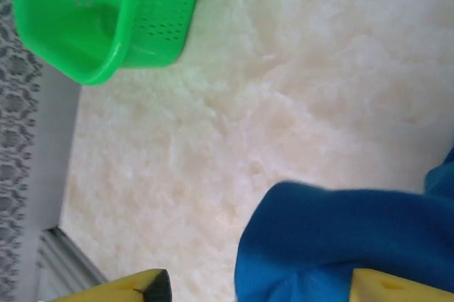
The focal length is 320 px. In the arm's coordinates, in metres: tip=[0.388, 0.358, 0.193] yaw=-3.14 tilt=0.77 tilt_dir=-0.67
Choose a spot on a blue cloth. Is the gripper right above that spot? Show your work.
Blue cloth: pixel (448, 238)
Spot straight below the gripper: (266, 281)
Offset right in the image ≈ 0.044 m
Offset up in the image ≈ 0.014 m
Image right, in the arm's axes = (cos(yaw), sin(yaw)) = (cos(-3.14), sin(-3.14)) = (-1.000, -0.002)
Image up, in the arm's axes = (-sin(yaw), cos(yaw)) = (0.002, -1.000)
Move = offset right × image right + offset up × image up = 0.044 × (-1.000, -0.002) + 0.014 × (0.002, -1.000) = (-0.044, -0.014) m
New position = tip + move = (0.388, 0.358) + (-0.044, -0.014) = (0.344, 0.344) m
Distance to move = √((-0.044)² + (-0.014)²) = 0.046 m
Lined up (within 0.02 m)? 0.046 ≥ 0.02, so no
